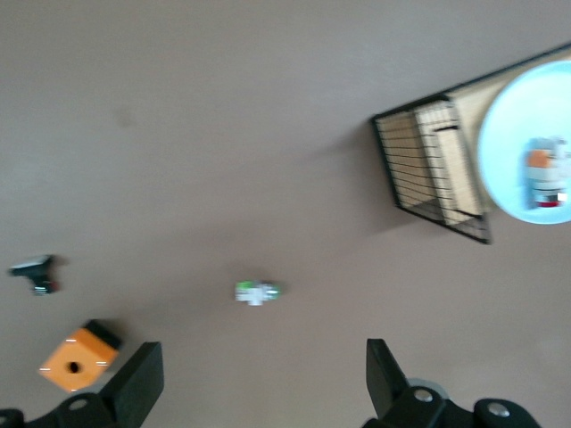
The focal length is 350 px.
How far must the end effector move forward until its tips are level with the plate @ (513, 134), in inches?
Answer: roughly 10.0 inches
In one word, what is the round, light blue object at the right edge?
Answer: Plate
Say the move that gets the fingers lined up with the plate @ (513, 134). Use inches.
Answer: right by 10.8 inches, then up by 5.5 inches
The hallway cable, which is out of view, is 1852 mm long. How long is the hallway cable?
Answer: The hallway cable is 1852 mm long.
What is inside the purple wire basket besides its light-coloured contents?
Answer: The wire basket is black, not purple.
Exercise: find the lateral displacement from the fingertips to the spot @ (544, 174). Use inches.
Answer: right by 11.8 inches
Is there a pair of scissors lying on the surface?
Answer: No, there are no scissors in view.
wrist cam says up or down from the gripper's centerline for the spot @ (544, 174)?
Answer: up
